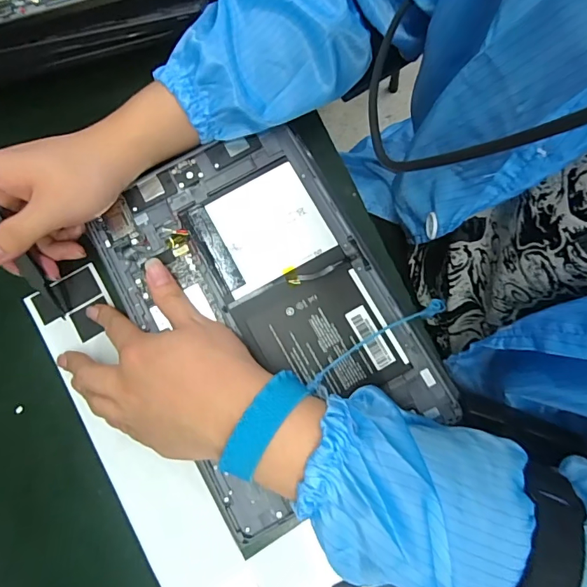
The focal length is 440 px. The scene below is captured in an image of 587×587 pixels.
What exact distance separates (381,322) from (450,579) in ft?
0.470

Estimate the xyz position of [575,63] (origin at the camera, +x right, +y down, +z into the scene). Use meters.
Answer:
(0.122, -0.102, 0.194)

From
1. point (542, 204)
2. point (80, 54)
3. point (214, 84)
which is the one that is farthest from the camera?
point (80, 54)

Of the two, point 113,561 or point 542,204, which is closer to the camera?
point 542,204

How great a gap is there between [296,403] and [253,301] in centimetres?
9.6

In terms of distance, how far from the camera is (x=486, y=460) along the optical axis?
23.6 centimetres

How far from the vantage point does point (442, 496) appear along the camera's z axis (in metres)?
0.221

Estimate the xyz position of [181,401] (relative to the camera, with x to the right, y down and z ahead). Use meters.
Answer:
(-0.063, 0.058, 0.243)

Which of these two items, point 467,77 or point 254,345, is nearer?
point 467,77

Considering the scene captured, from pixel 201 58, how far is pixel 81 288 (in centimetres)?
19.2

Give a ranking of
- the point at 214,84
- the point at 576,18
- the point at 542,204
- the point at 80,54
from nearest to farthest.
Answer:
the point at 576,18 < the point at 542,204 < the point at 214,84 < the point at 80,54

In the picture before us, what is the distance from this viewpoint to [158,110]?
0.289 meters

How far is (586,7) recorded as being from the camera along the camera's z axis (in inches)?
7.15

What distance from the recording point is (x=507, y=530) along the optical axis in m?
0.217

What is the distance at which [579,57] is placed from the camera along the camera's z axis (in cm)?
19.1

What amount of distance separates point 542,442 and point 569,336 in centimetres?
8.7

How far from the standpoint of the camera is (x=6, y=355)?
1.084 feet

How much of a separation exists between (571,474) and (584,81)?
19.6 cm

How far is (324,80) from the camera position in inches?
12.17

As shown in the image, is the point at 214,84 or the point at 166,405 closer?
the point at 166,405

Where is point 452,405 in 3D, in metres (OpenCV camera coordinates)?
(0.102, 0.071, 0.300)

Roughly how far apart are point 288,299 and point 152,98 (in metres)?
0.169

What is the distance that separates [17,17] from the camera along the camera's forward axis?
26.8 cm
